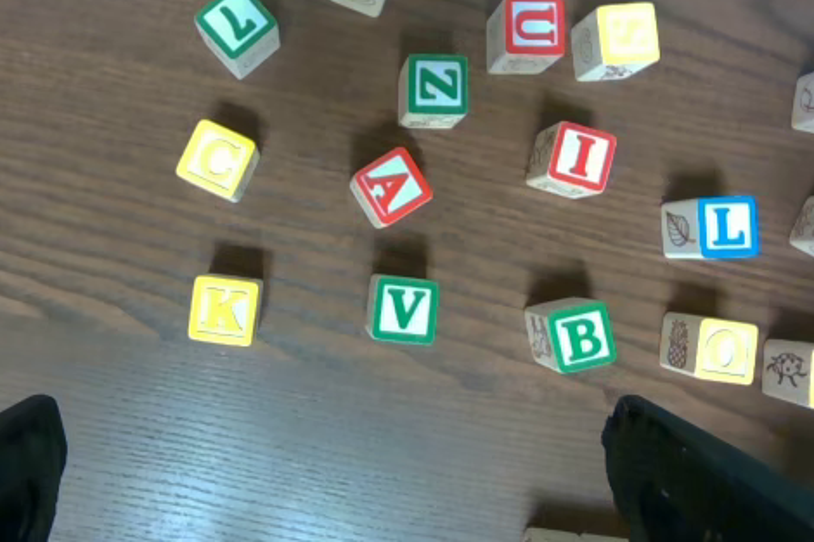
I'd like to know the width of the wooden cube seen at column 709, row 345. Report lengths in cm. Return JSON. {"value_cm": 2.9}
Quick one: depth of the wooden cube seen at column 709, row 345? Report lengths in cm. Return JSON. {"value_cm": 27.4}
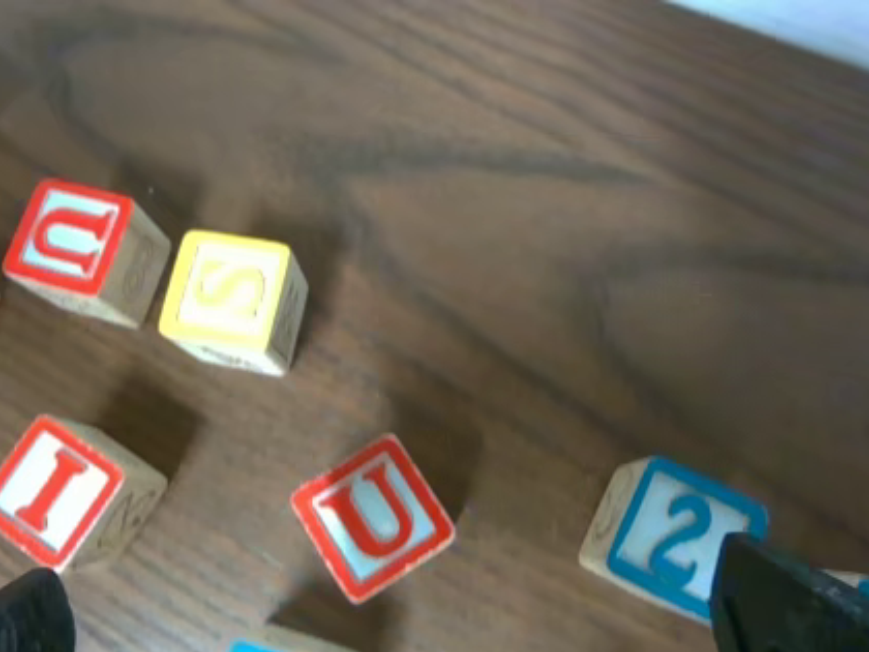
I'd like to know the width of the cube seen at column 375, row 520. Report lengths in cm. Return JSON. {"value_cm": 3.0}
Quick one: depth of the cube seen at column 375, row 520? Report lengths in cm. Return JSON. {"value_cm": 16.0}
